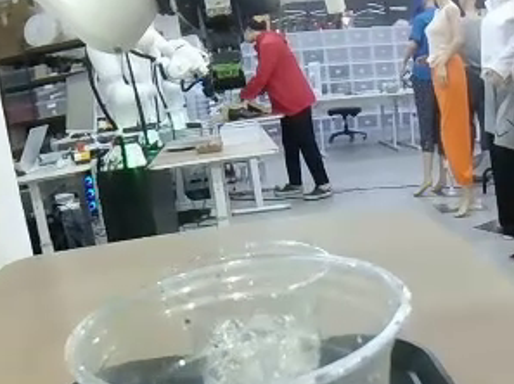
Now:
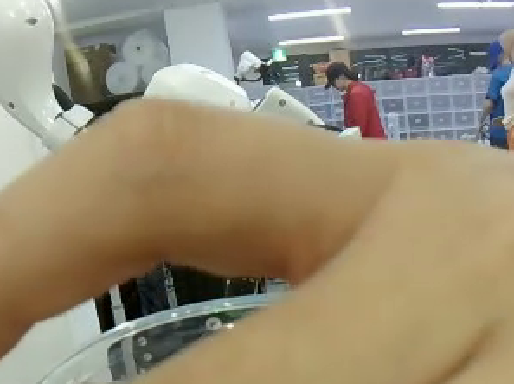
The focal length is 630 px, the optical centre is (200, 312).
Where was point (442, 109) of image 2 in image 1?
[362, 60]
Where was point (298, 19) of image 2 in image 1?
out of view
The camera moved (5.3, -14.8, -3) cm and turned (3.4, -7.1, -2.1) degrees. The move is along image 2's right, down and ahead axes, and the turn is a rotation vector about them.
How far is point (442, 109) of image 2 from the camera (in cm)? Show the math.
In image 1: (362, 60)
Lens distortion: too large to triangulate
Depth by eye ≈ 535.5 cm
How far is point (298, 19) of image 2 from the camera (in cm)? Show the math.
In image 1: out of view, so can't triangulate
Depth by eye ≈ 529.3 cm
